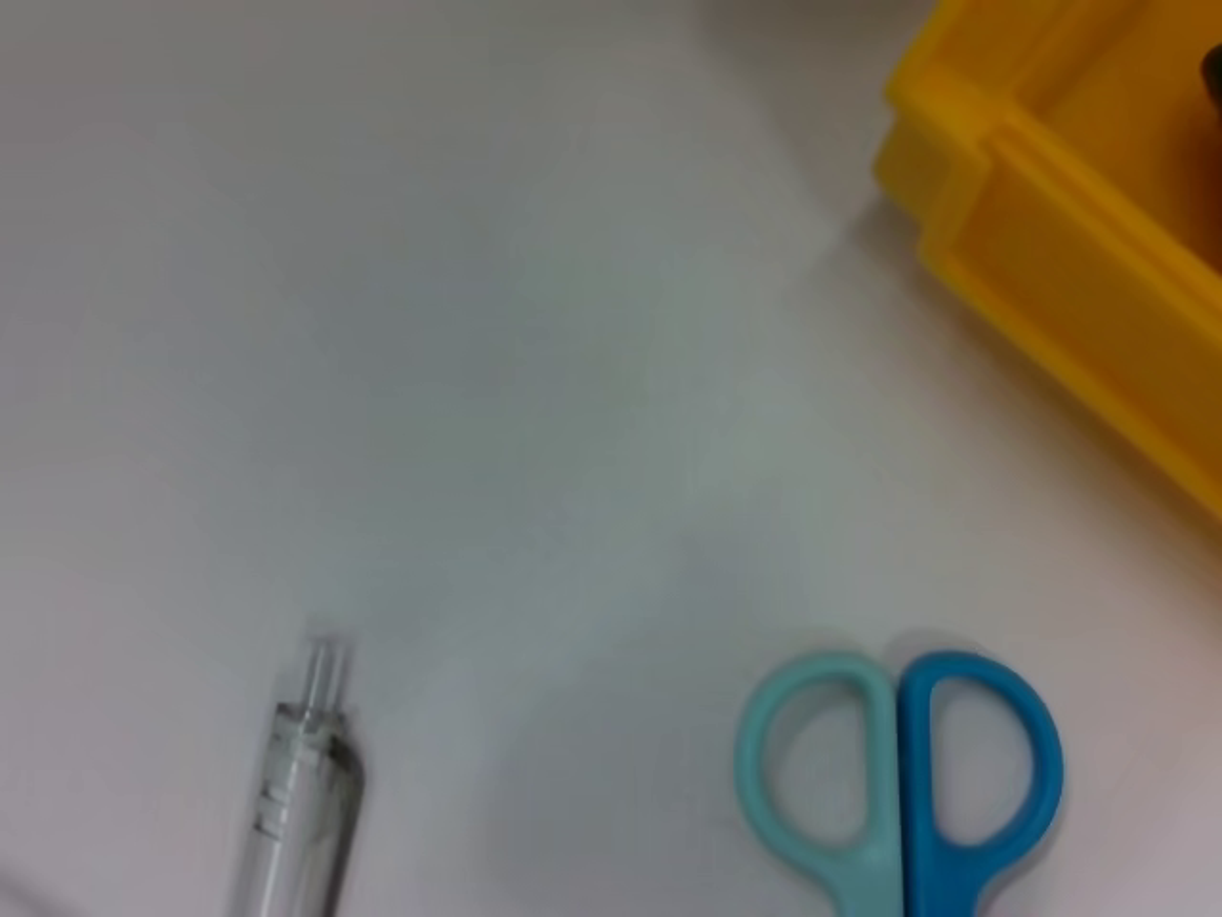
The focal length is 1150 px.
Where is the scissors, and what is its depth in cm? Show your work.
Position in the image: (902, 870)
Opposite edges: (736, 784), (1062, 784)
Size in pixels = 1062 − 736 = 326 px
Physical size ≈ 5.2 cm
Distance from the camera = focal length × physical size / size in pixels = 1150 × 5.2 / 326 = 18.3 cm
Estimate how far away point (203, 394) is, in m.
0.198
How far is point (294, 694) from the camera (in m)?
0.190
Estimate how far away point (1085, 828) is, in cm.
18.8
